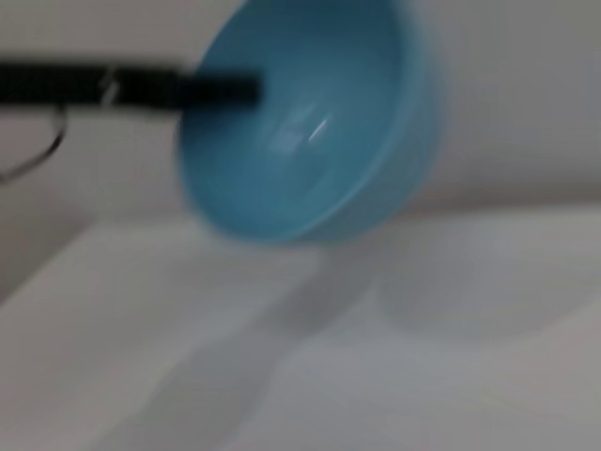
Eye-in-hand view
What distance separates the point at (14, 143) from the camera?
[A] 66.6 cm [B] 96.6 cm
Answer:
[A]
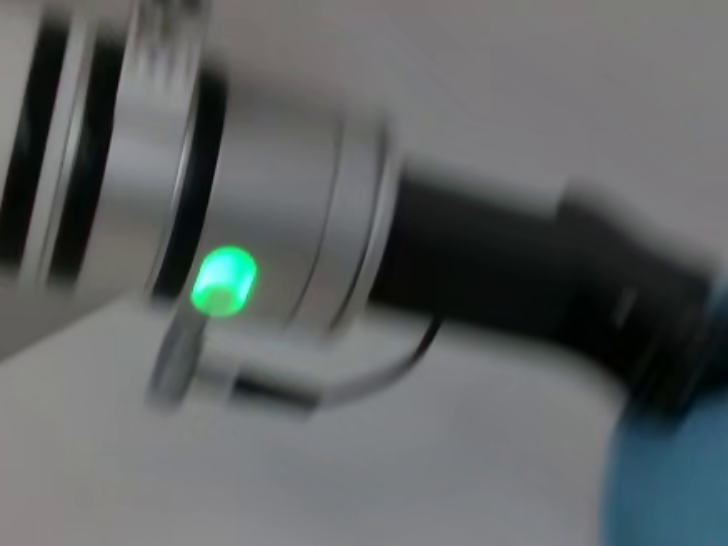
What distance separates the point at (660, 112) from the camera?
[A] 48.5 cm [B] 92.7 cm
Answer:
[A]
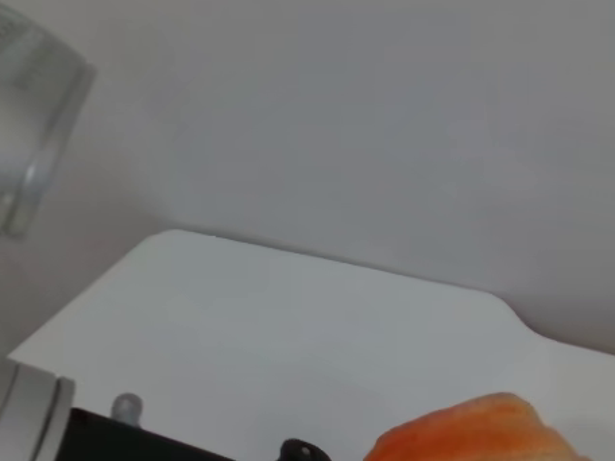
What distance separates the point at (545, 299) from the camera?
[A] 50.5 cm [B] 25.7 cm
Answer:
[A]
